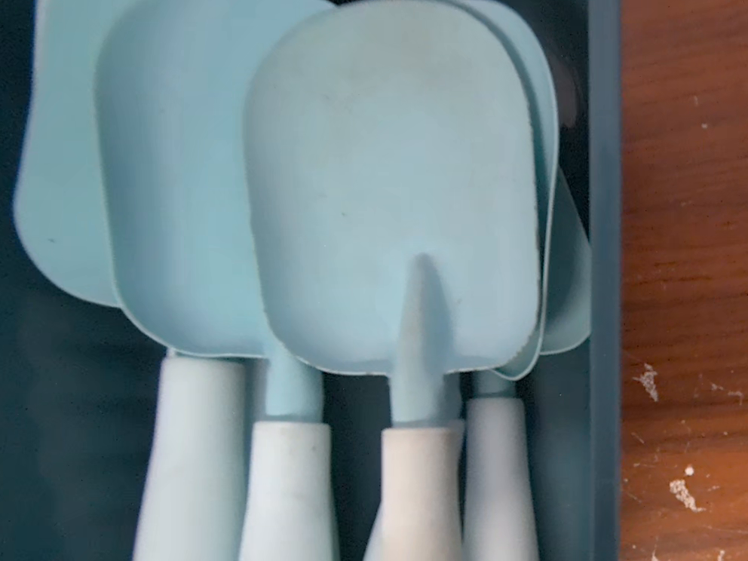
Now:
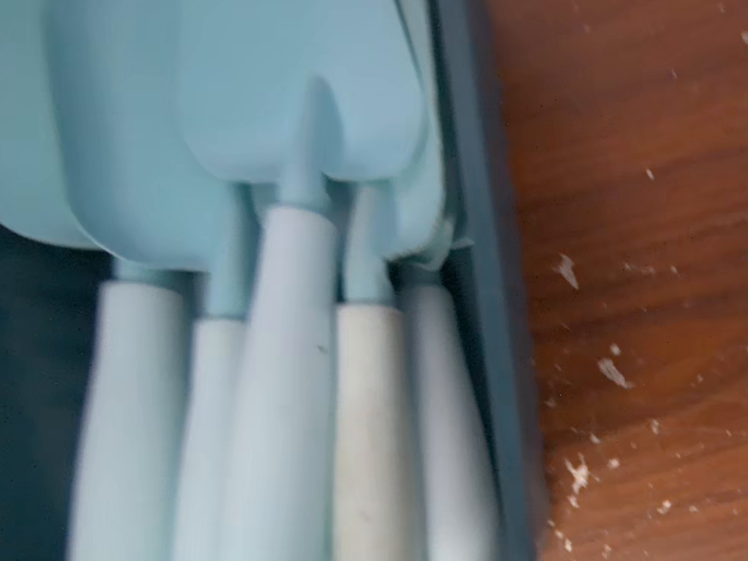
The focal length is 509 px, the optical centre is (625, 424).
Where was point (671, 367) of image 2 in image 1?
[747, 498]
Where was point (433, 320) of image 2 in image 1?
[504, 437]
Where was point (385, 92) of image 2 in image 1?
[495, 200]
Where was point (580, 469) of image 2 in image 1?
out of view
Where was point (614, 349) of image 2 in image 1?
[689, 470]
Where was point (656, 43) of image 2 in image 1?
out of view
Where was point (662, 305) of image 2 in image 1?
[746, 432]
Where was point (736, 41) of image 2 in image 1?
out of view
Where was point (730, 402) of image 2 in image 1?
out of view
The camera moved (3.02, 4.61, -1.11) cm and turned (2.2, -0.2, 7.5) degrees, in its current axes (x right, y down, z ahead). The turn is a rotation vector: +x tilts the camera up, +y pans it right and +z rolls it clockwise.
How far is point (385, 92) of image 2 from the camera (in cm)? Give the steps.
Same point in image 1: (495, 200)
Lens distortion: small, but non-square pixels can throw off triangulation
Depth by eye ≈ 15.2 cm
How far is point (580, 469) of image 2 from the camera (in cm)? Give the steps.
Same point in image 1: out of view, so can't triangulate
Depth by eye ≈ 19.5 cm
